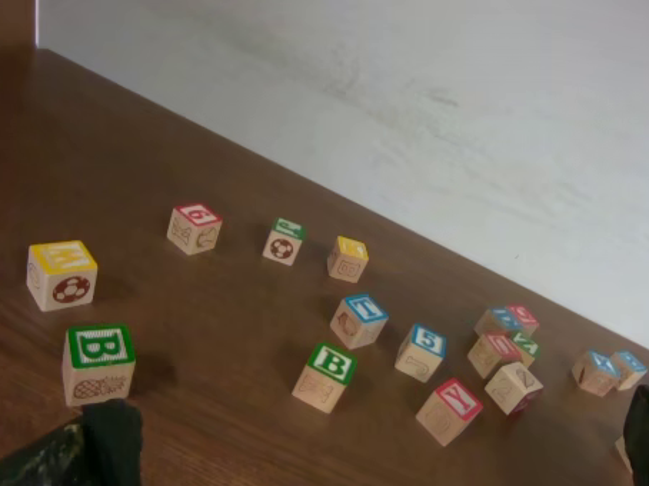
Operator: Would the cube at (62,269) make it through a 1.6 cm-wide passage? Answer yes or no.
Robot: No
